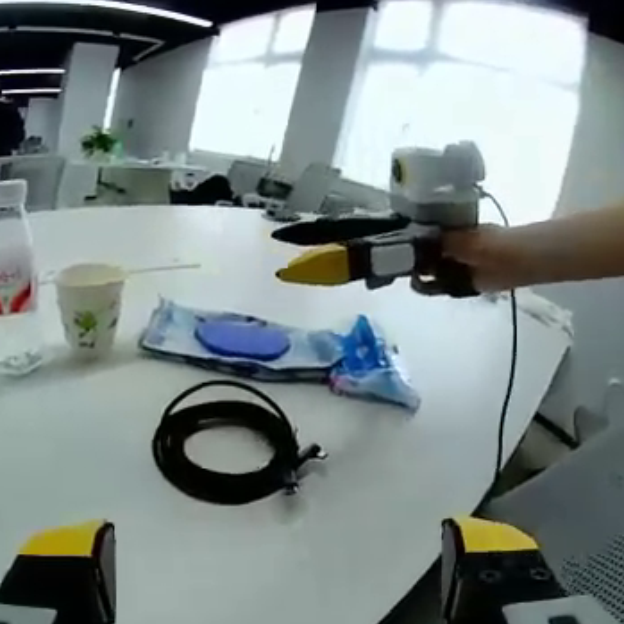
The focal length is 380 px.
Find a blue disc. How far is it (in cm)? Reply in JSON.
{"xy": [233, 337], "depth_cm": 42.5}
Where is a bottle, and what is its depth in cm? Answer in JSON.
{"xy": [9, 256], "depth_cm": 25.1}
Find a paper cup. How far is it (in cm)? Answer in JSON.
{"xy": [90, 290], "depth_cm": 31.3}
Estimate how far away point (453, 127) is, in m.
1.928
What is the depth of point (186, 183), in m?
2.667
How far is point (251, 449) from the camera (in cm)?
29.5
